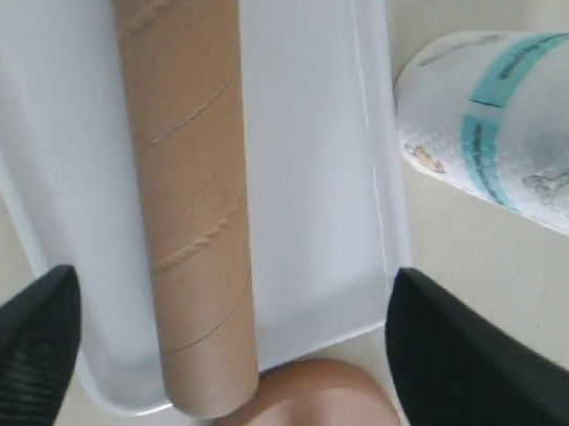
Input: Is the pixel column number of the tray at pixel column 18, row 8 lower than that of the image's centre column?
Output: yes
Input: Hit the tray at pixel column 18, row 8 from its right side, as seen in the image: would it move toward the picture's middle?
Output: no
